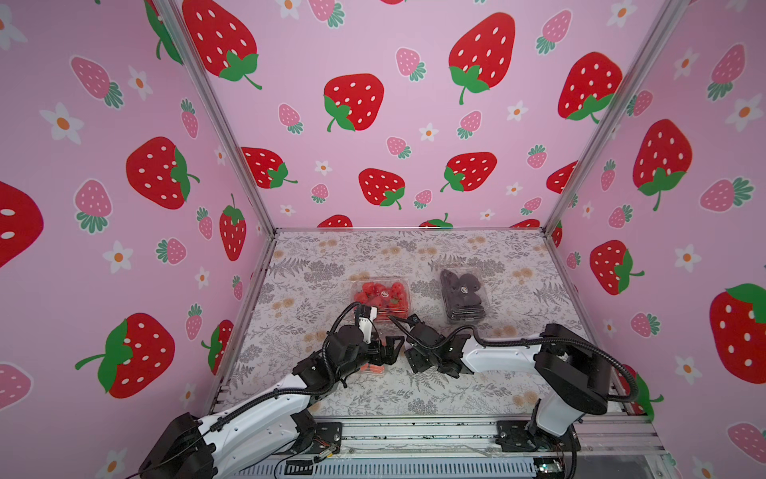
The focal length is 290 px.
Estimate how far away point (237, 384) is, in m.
0.845
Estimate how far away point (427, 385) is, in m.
0.843
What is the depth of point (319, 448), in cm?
74.4
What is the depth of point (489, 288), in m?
1.056
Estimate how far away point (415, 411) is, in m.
0.799
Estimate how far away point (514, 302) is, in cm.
102.0
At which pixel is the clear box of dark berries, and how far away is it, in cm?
(464, 299), 95.6 cm
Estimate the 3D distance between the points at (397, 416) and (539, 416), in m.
0.357
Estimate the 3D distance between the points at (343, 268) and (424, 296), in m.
0.325
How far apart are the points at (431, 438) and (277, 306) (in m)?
0.637
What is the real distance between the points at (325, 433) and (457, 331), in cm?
43.6
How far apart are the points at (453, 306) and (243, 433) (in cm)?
63.1
